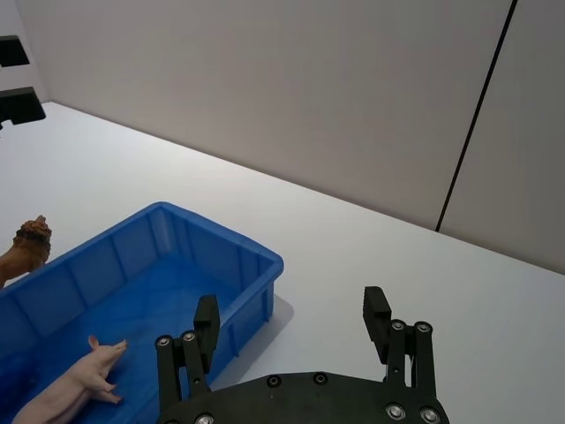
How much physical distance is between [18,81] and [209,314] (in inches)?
37.25

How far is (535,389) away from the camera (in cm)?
29.5

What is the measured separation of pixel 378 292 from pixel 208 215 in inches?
14.36

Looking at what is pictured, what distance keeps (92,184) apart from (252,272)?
0.37 m

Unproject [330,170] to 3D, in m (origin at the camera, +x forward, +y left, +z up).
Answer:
(0.529, -0.076, 0.065)

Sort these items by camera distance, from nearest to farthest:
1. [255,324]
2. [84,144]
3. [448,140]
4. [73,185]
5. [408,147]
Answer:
[255,324], [448,140], [408,147], [73,185], [84,144]

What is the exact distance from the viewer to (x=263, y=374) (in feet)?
1.01

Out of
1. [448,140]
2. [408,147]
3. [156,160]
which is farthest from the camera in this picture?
[156,160]

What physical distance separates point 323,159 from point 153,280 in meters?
0.29

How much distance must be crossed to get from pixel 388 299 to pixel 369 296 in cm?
23.0

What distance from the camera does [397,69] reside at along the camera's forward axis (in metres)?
0.41

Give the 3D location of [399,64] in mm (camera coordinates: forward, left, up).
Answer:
(401, -138, 173)

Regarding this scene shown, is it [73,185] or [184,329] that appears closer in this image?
[184,329]

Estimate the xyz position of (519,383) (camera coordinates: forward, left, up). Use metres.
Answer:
(0.299, -0.207, -0.149)

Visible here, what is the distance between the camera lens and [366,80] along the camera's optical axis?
0.43 m

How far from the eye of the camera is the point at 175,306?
361mm

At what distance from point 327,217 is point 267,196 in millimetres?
103

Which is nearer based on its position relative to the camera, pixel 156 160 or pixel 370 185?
pixel 370 185

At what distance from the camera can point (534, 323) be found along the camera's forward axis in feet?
1.14

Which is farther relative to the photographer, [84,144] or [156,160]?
[84,144]

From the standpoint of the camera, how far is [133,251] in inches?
14.95

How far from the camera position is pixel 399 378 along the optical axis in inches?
5.00

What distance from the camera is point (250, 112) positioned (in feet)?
1.83
